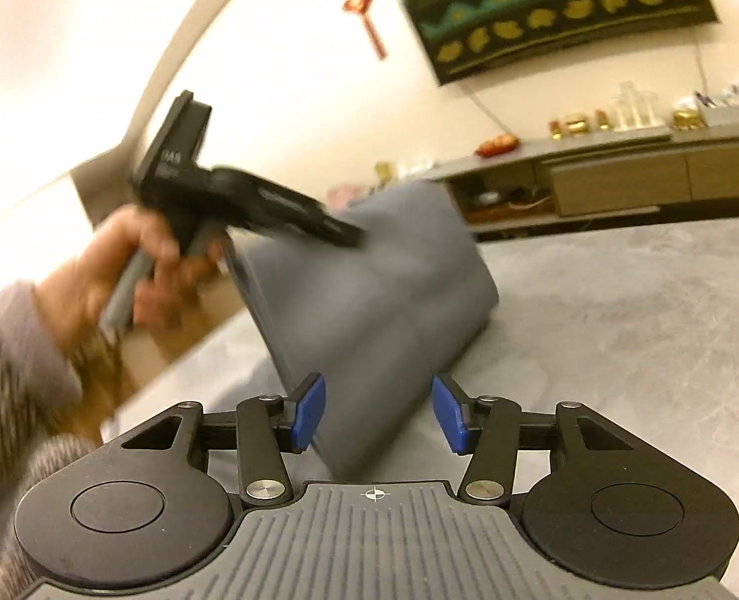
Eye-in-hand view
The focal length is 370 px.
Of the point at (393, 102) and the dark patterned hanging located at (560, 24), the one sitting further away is the point at (393, 102).
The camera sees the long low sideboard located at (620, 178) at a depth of 1.1 m.
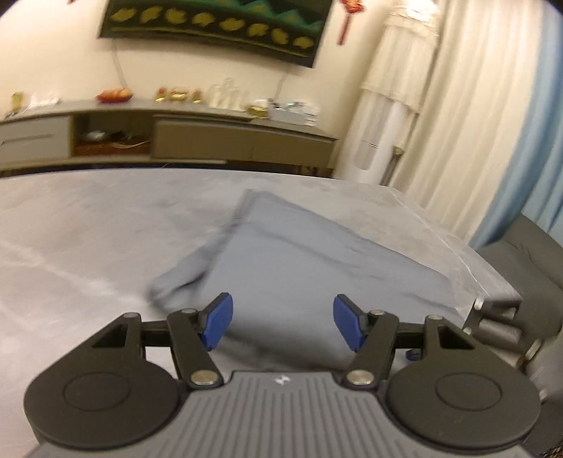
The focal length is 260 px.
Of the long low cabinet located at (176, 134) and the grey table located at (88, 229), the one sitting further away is the long low cabinet.
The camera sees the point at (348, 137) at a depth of 2.0 m.
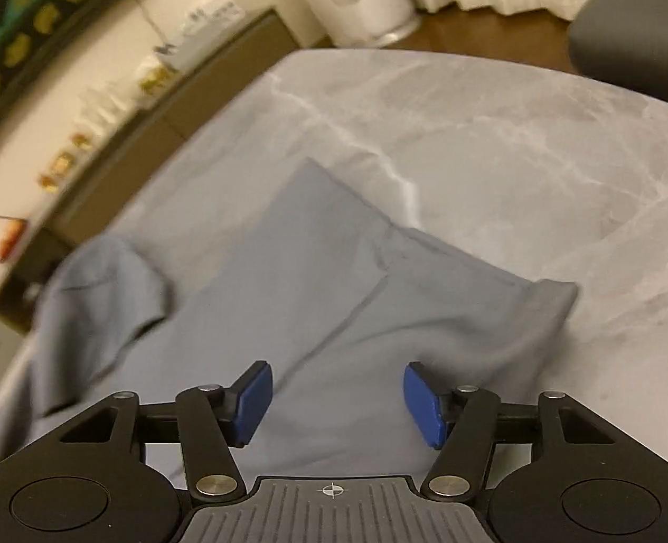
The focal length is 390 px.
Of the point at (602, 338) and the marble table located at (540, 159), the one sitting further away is the marble table located at (540, 159).
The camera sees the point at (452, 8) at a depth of 1.6 m.
